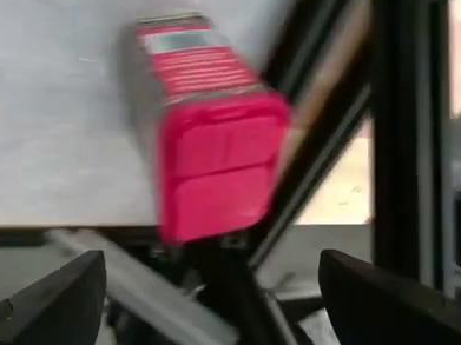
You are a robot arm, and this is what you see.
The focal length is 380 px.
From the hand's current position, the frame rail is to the right.
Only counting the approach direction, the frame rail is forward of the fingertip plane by 56 mm.
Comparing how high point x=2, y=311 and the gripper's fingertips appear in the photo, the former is lower.
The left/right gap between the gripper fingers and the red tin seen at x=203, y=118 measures 2 mm left.
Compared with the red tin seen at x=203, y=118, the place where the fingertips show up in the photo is lower.
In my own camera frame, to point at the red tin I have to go up.
